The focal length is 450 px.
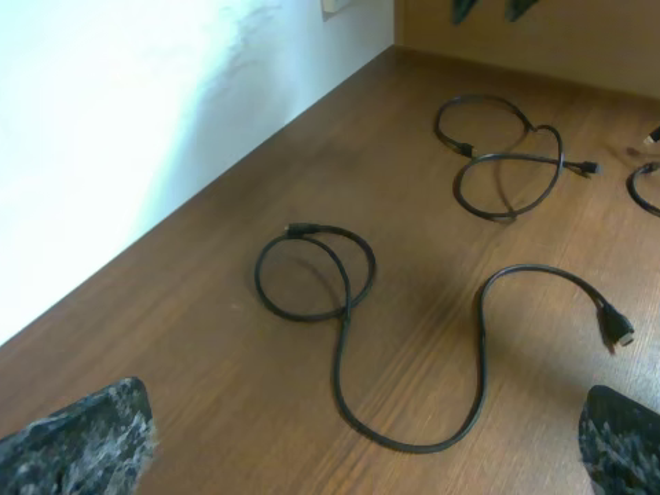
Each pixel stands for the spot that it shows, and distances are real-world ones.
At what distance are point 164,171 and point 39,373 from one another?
0.920 feet

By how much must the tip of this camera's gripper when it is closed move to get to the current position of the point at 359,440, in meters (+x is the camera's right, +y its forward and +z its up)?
(0.019, 0.307, -0.141)

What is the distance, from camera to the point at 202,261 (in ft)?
1.92

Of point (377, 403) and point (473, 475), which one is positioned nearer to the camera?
point (473, 475)

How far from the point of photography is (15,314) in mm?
533

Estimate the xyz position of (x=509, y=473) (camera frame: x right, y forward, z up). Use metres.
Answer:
(0.152, 0.364, -0.192)

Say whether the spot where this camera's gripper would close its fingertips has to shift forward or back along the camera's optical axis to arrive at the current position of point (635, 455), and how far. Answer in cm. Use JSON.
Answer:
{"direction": "back", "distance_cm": 2.2}

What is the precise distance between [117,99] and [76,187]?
11.1cm

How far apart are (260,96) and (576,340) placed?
0.57 meters

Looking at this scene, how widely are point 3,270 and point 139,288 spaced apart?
13.2 cm

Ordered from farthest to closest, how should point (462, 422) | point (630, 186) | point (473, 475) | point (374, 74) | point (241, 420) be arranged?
point (374, 74) > point (630, 186) > point (241, 420) > point (462, 422) > point (473, 475)

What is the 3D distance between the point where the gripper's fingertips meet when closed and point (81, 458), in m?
0.05

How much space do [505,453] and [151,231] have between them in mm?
515

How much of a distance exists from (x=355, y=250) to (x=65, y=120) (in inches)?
13.72

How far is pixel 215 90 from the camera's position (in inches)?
25.39

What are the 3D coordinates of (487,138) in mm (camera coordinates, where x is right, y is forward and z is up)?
(256, 703, 178)

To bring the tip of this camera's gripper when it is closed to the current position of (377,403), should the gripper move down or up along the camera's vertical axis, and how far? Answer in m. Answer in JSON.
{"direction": "down", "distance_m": 0.115}

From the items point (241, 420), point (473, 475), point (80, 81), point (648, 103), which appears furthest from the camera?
point (648, 103)

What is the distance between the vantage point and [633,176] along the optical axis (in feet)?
1.95

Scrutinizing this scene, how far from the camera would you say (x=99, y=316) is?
1.779 feet

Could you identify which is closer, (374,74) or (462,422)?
(462,422)

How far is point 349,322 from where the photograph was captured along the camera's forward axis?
49.1 centimetres

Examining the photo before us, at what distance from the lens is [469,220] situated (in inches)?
22.74

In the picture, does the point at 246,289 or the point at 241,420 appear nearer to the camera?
the point at 241,420

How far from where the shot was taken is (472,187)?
2.046ft

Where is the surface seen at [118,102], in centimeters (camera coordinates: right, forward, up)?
(-24.2, 53.9, 16.8)

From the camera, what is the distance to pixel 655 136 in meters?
0.65
